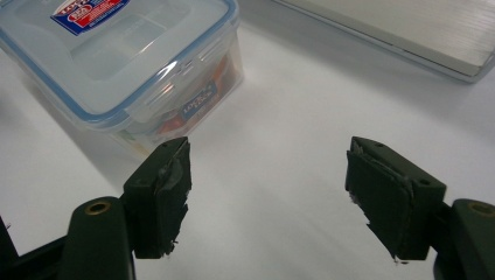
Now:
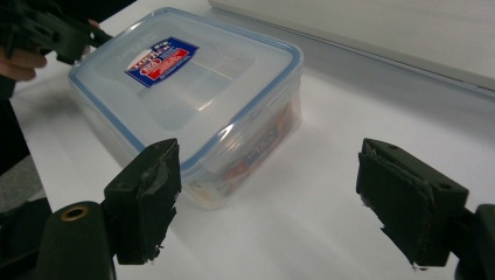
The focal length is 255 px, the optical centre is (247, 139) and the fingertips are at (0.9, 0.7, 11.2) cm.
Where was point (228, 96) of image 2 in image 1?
[160, 45]
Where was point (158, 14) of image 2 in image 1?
out of view
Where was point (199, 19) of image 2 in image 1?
out of view
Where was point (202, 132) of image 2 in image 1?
[130, 81]
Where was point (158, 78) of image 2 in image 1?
[87, 26]
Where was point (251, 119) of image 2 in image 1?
[181, 69]
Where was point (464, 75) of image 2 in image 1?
[396, 40]
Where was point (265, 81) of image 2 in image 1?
[198, 31]
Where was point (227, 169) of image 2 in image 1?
[160, 122]
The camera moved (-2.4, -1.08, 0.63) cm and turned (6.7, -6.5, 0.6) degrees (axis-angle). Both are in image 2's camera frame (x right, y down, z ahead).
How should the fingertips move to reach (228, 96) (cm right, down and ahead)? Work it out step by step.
In image 1: (160, 45)
Lens distortion: small
Corrected for the turn = (160, 45) rotated by (-6.7, 6.5, -0.6) degrees = (193, 81)
Disparity in x = 193 − 228 = -35 px
Pixels from centre = 193 − 247 = -54 px
Depth = (focal length × move right − pixels from centre × move ahead) ÷ disparity = (255 × (-2.4) − (-54) × 0.63) ÷ (-35) = (-612 − (-34.02)) ÷ (-35) = -577.98 ÷ (-35) = 16.5 cm
Right of the camera = (x − centre x) × depth ÷ focal length = (228 − 247) × 16.5 ÷ 255 = -1.2 cm
Down from the camera = (y − centre y) × depth ÷ focal length = (96 − 139) × 16.5 ÷ 255 = -2.8 cm
Offset = (right, down, depth) − fingertips = (-1.2, -2.8, 16.5) − (0.9, 0.7, 11.2) = (-2.1, -3.5, 5.3) cm
Between the fingers? no
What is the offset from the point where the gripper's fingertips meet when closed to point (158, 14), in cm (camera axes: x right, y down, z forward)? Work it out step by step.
In image 1: out of view, so can't triangulate
Depth by eye ≈ 24.9 cm
Right of the camera ≈ -8.8 cm
Down from the camera ≈ -12.4 cm
Offset = (right, down, depth) − fingertips = (-8.8, -12.4, 24.9) − (0.9, 0.7, 11.2) = (-9.7, -13.1, 13.7) cm
Between the fingers? no
